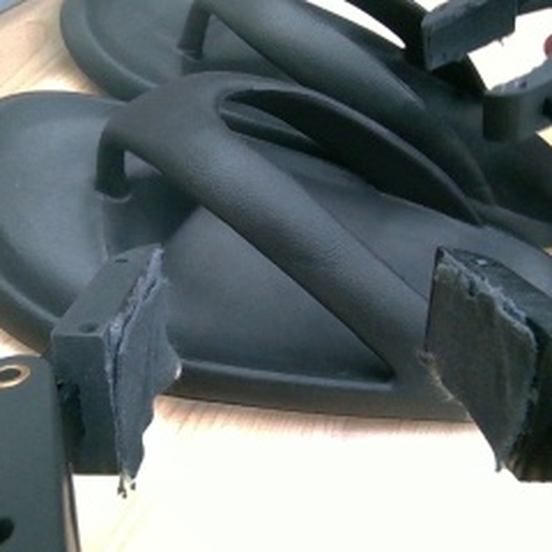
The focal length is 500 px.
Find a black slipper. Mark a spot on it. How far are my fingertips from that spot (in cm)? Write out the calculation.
Where the fingertips would meet: at (293, 285), depth ~ 11.2 cm
Black slipper: at (300, 341), depth ~ 17.7 cm
Ahead = object depth - fingertip depth = 17.7 - 11.2 = 6.5 cm
Right of the fingertips ~ 0.8 cm
Down from the fingertips ~ 2.1 cm
Straight-line distance = sqrt(ahead**2 + right**2 + down**2) = sqrt(6.5**2 + 0.8**2 + 2.1**2) = 6.9 cm
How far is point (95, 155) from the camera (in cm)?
19.1
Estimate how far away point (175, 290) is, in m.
0.178
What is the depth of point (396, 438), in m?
0.199
